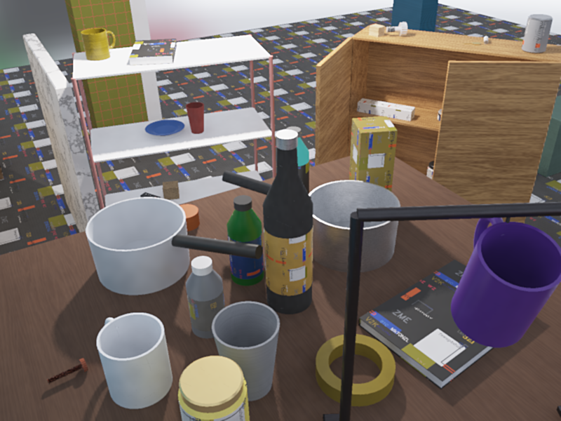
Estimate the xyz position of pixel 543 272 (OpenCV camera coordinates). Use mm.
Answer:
(229, 54, 484)

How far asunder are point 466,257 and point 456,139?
962mm

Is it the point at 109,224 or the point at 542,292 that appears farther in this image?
the point at 109,224

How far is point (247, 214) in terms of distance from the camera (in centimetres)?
91.0

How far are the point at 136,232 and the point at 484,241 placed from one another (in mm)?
747

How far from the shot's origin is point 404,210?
467 mm

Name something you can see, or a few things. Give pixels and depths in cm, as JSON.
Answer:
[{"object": "jar", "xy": [213, 391], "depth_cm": 62.1}, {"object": "pot", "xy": [337, 212], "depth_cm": 111.6}, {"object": "cup", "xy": [249, 332], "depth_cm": 78.6}]

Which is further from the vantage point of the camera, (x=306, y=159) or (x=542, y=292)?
(x=306, y=159)

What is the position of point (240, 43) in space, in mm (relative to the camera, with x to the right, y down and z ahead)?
(-145, -608, 2036)

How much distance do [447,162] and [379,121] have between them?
3.083 ft

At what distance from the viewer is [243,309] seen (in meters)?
0.768

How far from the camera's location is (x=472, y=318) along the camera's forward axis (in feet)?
1.614

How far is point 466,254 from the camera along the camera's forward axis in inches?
40.66

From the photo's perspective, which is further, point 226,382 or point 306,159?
point 306,159

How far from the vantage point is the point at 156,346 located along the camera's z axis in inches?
28.58

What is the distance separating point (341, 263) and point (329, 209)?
153 mm

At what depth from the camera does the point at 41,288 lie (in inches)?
38.43

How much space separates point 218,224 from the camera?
3.719 feet
